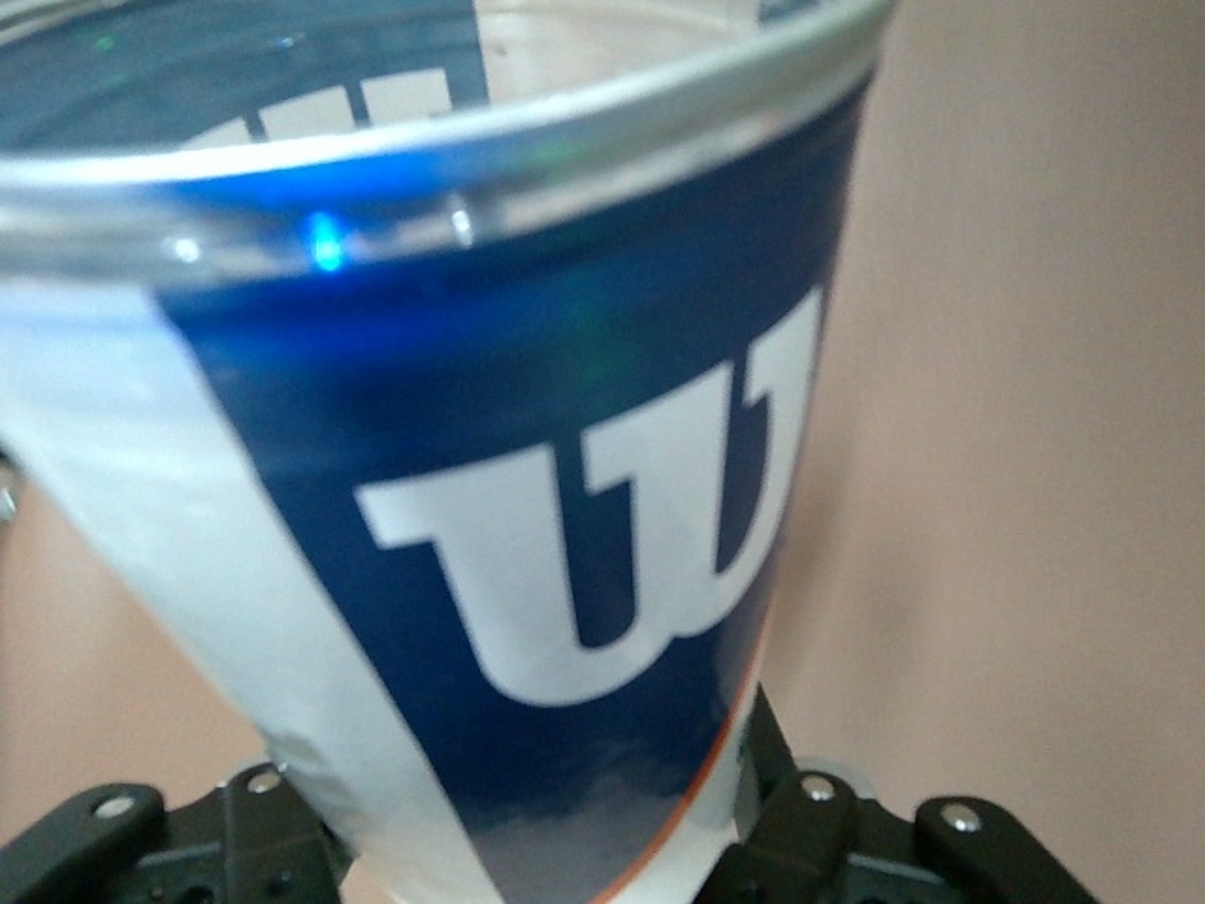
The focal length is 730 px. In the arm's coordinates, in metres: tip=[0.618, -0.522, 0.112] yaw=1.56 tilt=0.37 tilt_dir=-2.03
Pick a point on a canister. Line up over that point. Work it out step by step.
Canister: at (528, 473)
Going straight down, the gripper lands at: (562, 736)
Error right in the picture ≈ 0.036 m (as if seen from straight overhead; perspective puts the point's pixel left of the landing spot)
Error up in the picture ≈ 0.054 m
Picture right, in the arm's axes = (cos(yaw), sin(yaw)) = (cos(1.56), sin(1.56)) = (0.011, 1.000)
Picture up, in the arm's axes = (-sin(yaw), cos(yaw)) = (-1.000, 0.011)
Move = error right · picture right + error up · picture up = 0.036 · (0.011, 1.000) + 0.054 · (-1.000, 0.011) = (-0.054, 0.037) m
Target = tip + move = (0.618, -0.522) + (-0.054, 0.037) = (0.564, -0.485) m
Length of the move = √((-0.054)² + 0.037²) = 0.065 m
Lined up before moving (within 0.02 m)? 0.065 ≥ 0.02, so no
